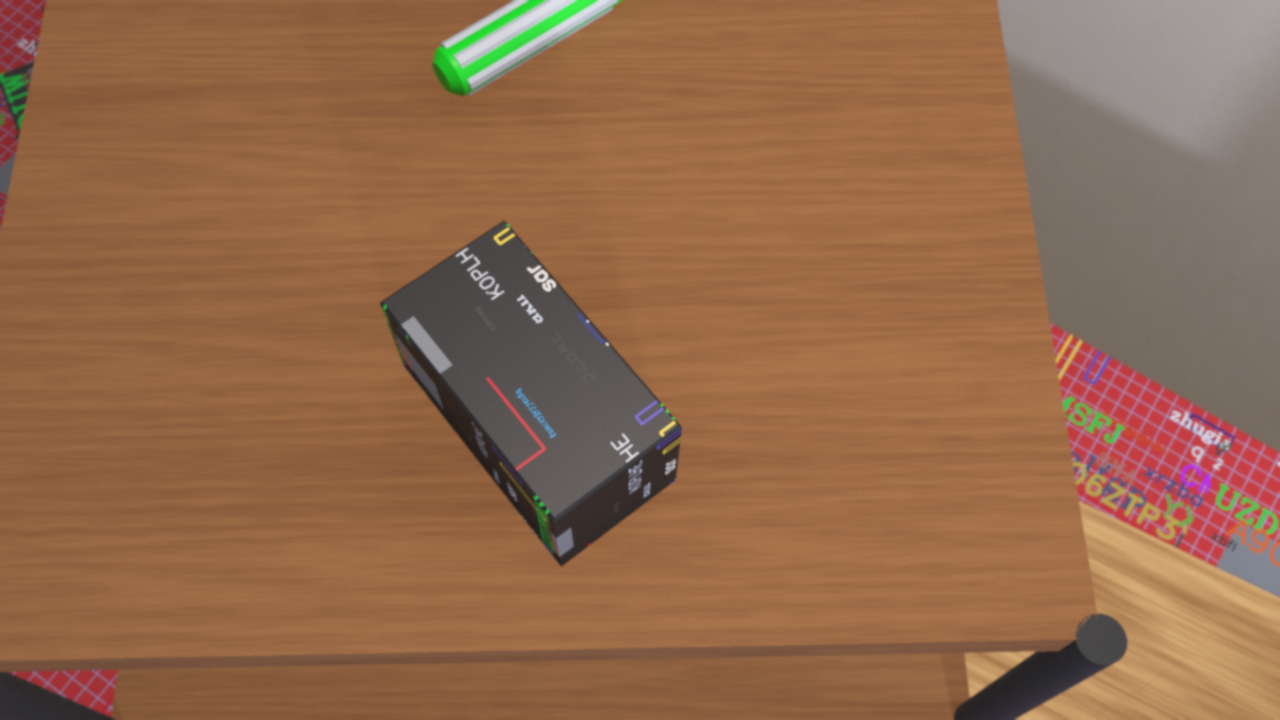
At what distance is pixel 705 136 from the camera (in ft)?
1.362

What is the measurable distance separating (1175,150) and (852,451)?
742 mm

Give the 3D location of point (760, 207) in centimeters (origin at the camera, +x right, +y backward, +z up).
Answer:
(3.7, -40.5, 4.7)

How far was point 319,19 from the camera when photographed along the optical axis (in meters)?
0.432

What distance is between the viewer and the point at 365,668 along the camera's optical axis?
487 mm

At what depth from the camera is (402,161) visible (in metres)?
0.410

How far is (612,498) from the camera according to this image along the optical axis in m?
0.338

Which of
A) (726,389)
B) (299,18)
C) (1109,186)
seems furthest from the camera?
(1109,186)

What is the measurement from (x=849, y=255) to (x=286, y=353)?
17.0 cm

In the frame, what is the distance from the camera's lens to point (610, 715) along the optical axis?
0.482 meters

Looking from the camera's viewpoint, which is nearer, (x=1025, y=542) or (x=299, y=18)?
(x=1025, y=542)

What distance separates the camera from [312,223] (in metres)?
0.401

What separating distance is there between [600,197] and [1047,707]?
1.257ft

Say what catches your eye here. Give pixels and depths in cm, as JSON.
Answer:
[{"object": "box", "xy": [534, 391], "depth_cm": 33.3}]

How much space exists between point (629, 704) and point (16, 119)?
20.02 inches

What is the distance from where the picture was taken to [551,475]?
0.324 meters

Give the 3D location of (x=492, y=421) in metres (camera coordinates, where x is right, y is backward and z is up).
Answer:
(-0.037, -0.329, -0.015)

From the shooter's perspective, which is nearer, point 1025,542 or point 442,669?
point 1025,542
